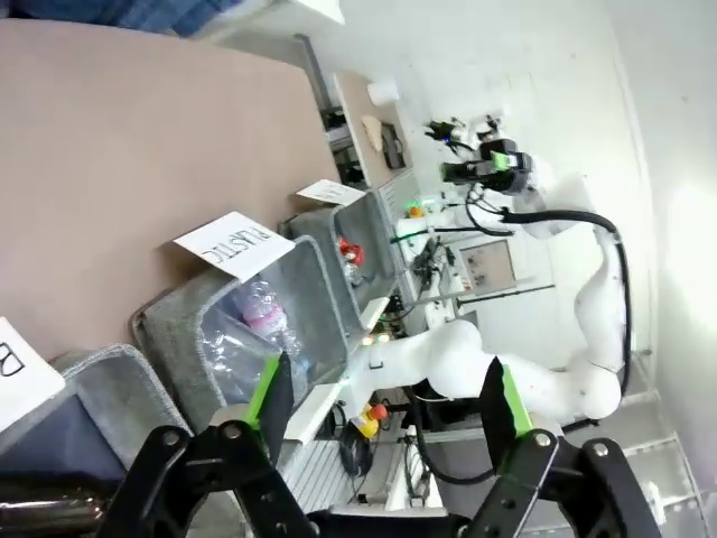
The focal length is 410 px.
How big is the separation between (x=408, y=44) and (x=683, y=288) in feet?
9.469

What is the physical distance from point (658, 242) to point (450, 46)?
2.345m

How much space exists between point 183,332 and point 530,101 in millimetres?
3158

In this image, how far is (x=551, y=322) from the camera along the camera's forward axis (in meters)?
3.305

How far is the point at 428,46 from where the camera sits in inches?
109.44

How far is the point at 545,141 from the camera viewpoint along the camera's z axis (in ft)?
9.351

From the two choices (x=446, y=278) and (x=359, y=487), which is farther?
(x=446, y=278)

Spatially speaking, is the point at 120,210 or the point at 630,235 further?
the point at 630,235

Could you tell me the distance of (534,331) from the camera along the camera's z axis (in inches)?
133.04

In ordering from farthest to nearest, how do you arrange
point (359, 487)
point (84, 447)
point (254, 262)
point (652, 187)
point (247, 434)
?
1. point (652, 187)
2. point (359, 487)
3. point (254, 262)
4. point (84, 447)
5. point (247, 434)

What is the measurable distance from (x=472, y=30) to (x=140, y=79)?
9.761 ft

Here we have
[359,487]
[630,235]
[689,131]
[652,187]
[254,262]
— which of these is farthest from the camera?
[630,235]

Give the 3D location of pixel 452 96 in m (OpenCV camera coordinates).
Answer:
(0.728, -1.384, 2.900)

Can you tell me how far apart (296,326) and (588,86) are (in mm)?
3132

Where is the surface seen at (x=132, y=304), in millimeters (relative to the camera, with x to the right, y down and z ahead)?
(-240, 31, 387)

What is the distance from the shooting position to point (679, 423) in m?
2.636

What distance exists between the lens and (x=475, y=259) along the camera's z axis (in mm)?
2614

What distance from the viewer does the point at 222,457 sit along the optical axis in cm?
9.0

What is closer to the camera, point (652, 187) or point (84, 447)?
point (84, 447)

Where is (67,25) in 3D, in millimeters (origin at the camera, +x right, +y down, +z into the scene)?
(-336, -288, 315)

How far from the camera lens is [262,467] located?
8.9 centimetres

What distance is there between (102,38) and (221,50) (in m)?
0.269

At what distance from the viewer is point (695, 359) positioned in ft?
7.639
